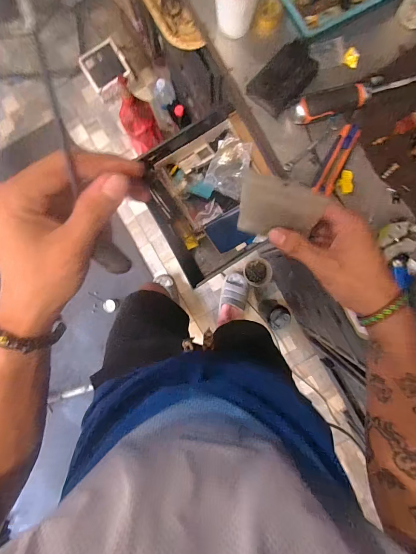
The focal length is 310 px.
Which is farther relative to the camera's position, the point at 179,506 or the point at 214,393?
the point at 214,393

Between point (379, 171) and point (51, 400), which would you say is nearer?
point (379, 171)

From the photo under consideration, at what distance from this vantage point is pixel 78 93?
56.56 inches

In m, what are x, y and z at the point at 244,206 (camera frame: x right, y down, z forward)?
(0.038, -0.072, 0.325)

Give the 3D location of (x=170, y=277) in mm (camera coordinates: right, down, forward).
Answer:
(-170, 1, 1432)

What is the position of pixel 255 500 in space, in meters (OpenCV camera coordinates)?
(0.035, 0.168, 0.237)

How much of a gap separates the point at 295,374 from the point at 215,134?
3.638 ft

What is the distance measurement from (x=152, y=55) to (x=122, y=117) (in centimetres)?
38.1

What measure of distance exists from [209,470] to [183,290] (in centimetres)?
116.8

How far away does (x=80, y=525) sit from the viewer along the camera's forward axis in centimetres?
22.3

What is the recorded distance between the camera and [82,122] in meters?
1.44

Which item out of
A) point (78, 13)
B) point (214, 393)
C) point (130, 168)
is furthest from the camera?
point (78, 13)

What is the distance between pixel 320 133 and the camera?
0.52 meters

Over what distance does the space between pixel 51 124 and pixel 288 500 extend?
1.73m

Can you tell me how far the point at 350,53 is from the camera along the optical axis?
0.50 metres

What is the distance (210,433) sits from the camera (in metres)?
0.32

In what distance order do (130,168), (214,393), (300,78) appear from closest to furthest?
(130,168) → (214,393) → (300,78)

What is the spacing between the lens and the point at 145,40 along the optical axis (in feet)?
4.14

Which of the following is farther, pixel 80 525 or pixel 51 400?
pixel 51 400

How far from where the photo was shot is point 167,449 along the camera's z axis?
0.951ft

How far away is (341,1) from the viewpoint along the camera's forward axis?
0.50m

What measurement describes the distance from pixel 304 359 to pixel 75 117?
1523mm
